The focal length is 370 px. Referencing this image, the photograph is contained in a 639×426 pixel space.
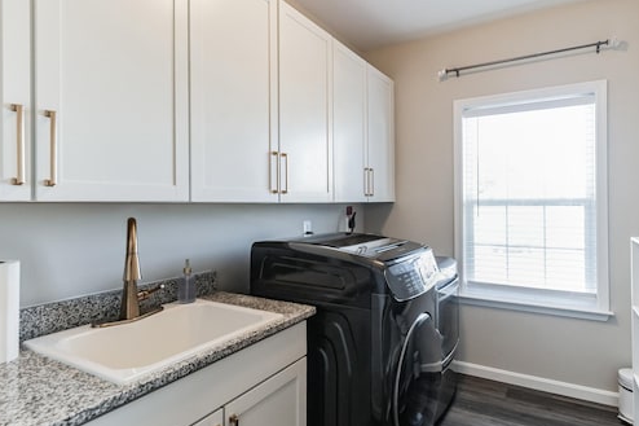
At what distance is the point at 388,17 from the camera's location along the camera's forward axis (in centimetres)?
258

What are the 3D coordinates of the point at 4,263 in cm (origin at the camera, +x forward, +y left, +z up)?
(109, 86, -13)

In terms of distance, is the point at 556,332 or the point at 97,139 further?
the point at 556,332

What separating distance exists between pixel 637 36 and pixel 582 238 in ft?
4.37

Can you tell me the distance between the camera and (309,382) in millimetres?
1623

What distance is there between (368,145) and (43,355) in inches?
82.3

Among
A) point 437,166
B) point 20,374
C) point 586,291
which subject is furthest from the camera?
point 437,166

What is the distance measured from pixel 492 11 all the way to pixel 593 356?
8.03ft

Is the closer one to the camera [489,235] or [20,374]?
[20,374]

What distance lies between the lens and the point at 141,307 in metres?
1.57

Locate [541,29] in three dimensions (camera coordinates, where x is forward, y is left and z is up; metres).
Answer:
(2.41, -1.57, 1.30)

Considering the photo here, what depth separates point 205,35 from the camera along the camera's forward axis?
1.43m

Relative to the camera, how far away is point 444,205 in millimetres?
2874

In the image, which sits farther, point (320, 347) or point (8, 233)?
point (320, 347)

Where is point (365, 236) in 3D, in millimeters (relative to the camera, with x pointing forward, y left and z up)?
(2242, -288, -138)

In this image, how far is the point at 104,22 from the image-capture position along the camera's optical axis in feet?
3.71

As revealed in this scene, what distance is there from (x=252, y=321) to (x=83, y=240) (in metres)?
0.69

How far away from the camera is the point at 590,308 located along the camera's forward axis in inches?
92.5

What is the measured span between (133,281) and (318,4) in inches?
81.9

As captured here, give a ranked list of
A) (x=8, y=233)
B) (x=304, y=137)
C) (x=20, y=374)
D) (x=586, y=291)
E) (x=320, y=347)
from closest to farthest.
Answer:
(x=20, y=374) < (x=8, y=233) < (x=320, y=347) < (x=304, y=137) < (x=586, y=291)

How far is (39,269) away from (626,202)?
304 cm

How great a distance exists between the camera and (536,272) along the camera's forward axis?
2546 millimetres

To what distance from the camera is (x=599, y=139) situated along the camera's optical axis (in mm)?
2247
